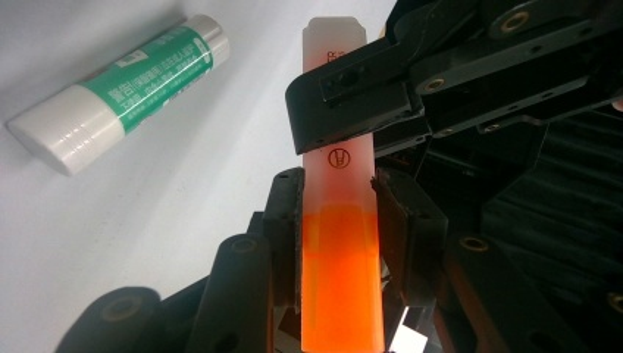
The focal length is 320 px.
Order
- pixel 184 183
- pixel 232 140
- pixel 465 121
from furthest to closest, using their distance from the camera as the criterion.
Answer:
pixel 232 140 > pixel 184 183 > pixel 465 121

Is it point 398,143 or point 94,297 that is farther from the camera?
point 94,297

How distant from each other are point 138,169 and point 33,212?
5.0cm

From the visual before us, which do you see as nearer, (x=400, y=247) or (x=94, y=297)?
(x=400, y=247)

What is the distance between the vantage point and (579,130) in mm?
2145

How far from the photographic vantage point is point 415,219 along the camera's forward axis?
7.1 centimetres

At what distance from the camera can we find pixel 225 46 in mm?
162

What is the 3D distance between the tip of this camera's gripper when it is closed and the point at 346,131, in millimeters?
36

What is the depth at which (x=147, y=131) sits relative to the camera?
168 millimetres

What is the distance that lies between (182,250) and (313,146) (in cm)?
18.5

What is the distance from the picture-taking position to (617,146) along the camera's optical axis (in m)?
2.04

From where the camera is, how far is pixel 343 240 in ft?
0.27

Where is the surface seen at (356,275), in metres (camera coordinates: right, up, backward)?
(0.012, -0.025, -0.081)

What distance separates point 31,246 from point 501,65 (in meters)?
0.19

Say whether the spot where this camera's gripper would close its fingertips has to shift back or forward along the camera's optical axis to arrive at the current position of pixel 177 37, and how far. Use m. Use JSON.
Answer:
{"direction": "forward", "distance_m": 0.032}

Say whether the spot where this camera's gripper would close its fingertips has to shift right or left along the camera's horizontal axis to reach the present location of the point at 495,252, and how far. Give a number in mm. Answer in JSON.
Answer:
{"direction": "right", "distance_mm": 29}

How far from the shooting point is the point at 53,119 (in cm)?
11.0

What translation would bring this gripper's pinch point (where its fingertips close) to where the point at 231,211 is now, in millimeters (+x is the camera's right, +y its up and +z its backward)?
(-77, -24, -162)

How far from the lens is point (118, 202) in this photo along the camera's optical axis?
0.549 ft

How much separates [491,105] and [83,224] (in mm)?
185

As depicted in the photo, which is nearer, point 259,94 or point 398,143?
point 398,143

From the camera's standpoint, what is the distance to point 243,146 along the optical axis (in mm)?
254

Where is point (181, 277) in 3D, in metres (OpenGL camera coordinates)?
(-0.098, -0.077, -0.242)

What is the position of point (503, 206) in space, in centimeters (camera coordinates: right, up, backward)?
(130.2, -20.9, -214.8)

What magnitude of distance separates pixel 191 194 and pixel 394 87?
174 mm

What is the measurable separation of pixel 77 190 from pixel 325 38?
130 mm

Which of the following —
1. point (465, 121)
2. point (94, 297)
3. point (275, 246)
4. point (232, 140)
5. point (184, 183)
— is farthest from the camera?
point (232, 140)
